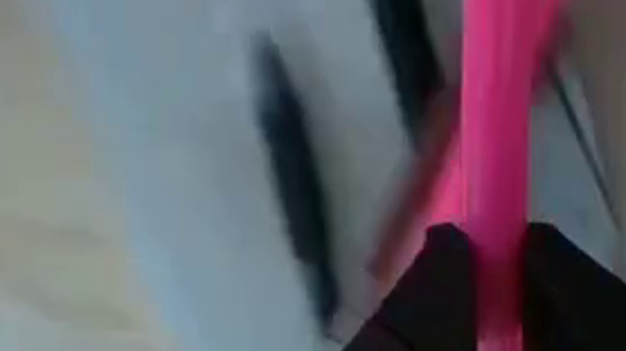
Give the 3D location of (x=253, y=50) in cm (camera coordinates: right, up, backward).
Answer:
(-1.4, 3.1, -18.0)

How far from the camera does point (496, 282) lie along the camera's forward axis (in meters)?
0.10

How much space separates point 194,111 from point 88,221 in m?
0.09

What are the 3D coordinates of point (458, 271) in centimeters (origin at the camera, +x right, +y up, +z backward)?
(1.8, -1.2, -8.8)

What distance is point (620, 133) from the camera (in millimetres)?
134

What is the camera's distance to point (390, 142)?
6.69 inches

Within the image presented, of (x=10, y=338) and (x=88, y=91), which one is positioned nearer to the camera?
(x=88, y=91)

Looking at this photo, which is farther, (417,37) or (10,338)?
(10,338)

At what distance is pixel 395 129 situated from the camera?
16.7cm

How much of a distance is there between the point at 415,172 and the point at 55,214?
0.16 metres

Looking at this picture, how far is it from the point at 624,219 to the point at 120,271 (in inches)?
7.40

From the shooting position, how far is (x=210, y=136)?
20.7 centimetres

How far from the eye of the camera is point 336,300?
0.696 feet

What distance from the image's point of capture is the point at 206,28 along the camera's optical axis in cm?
18.5

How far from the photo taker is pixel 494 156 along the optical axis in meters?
0.09

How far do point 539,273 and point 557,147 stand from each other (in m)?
0.06

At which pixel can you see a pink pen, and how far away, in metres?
(494, 70), 0.092 metres

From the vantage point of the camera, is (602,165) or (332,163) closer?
(602,165)
